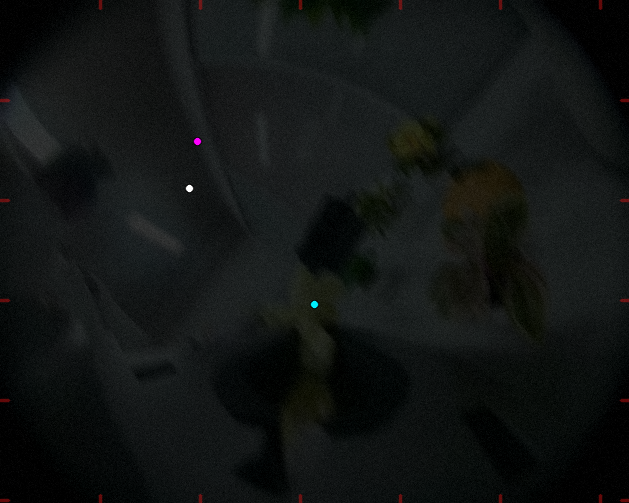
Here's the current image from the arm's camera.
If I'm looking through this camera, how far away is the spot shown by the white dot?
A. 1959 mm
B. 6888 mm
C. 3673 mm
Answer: A
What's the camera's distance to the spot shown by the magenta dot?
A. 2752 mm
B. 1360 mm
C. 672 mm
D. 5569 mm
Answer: B
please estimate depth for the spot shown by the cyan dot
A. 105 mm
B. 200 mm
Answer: A
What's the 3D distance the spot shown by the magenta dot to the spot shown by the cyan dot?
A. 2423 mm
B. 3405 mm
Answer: A
